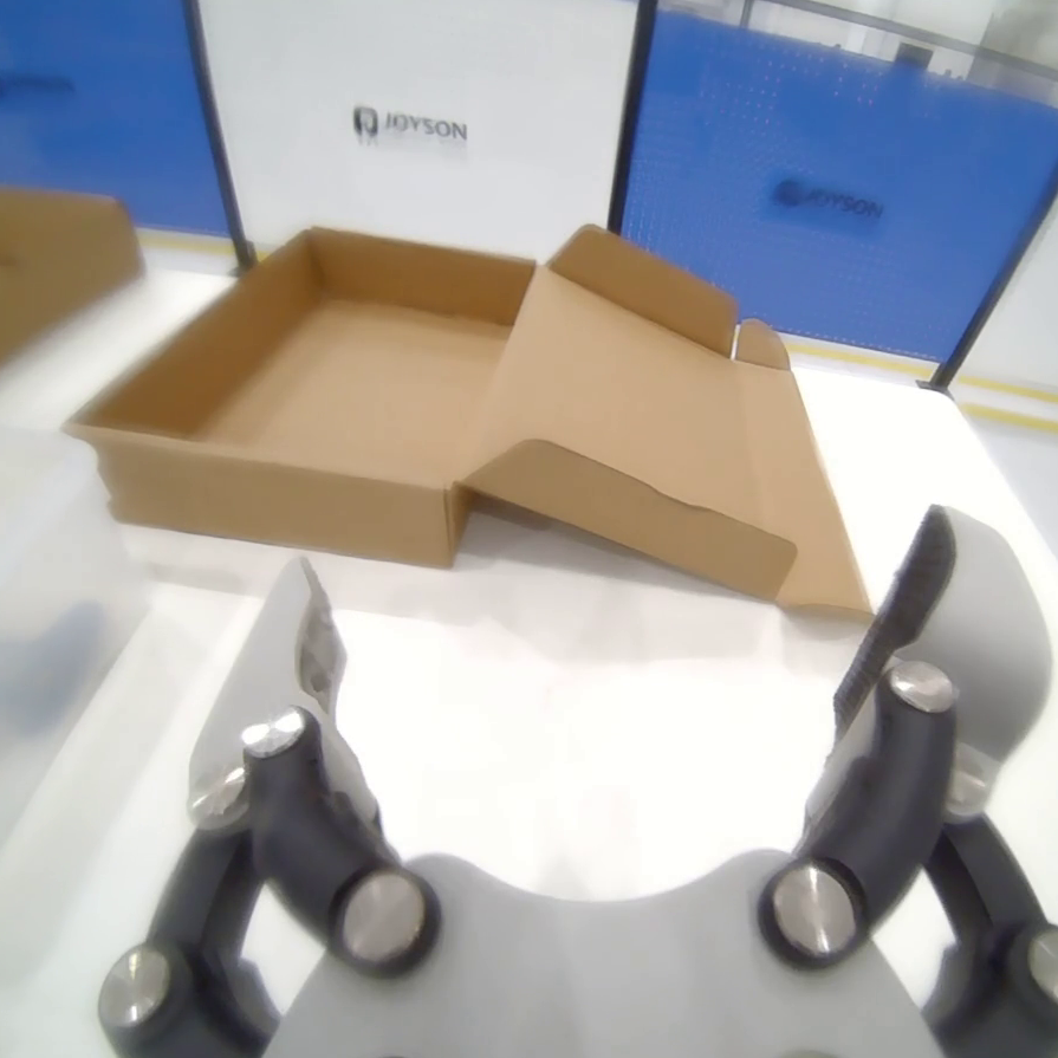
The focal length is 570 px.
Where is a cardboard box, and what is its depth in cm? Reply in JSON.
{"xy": [359, 385], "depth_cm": 45.6}
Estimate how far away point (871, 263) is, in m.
2.176
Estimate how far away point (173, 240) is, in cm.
231.6
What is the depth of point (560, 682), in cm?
30.2
